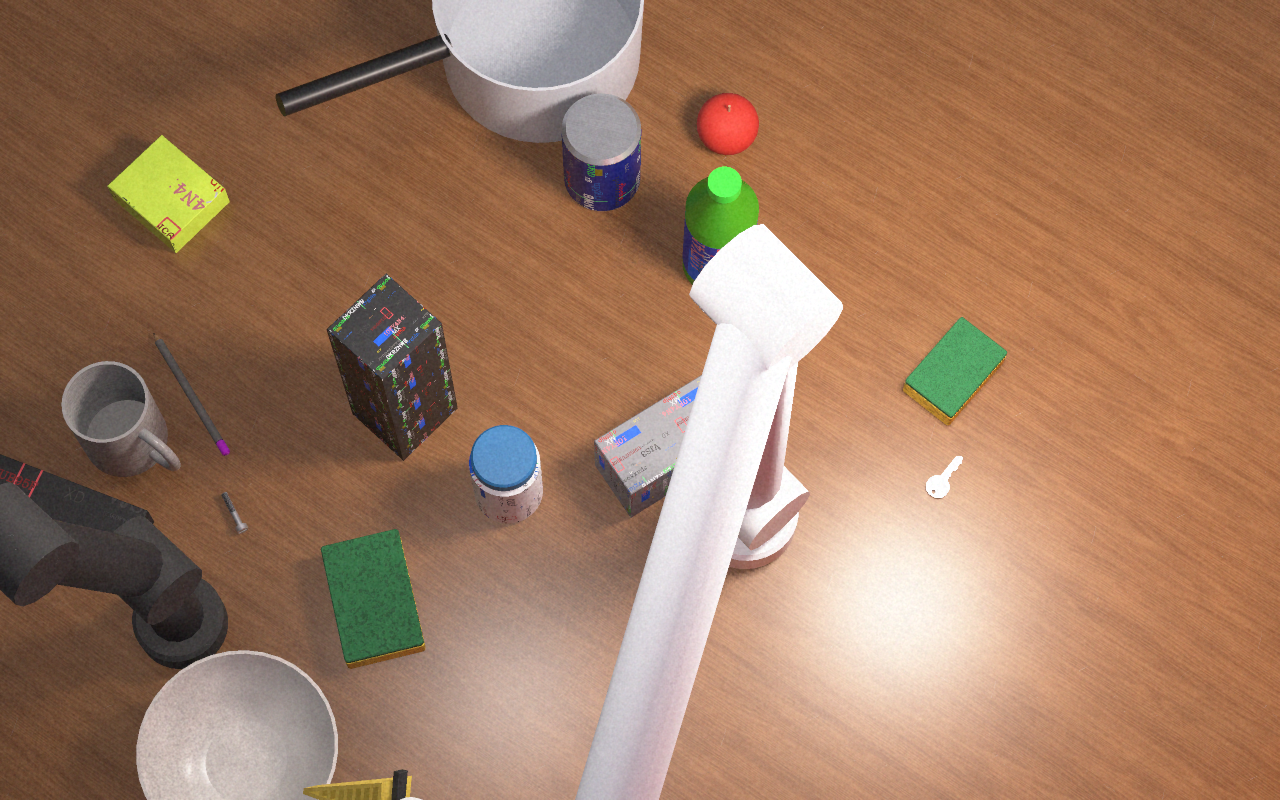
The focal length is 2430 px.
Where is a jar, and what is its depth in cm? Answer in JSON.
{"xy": [506, 474], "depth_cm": 213.5}
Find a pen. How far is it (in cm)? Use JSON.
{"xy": [191, 395], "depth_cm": 226.3}
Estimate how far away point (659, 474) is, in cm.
217.3
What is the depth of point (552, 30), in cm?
240.2
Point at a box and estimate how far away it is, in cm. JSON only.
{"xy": [394, 366], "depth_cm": 205.3}
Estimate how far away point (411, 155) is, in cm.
235.8
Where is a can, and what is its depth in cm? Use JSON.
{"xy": [601, 152], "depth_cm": 223.9}
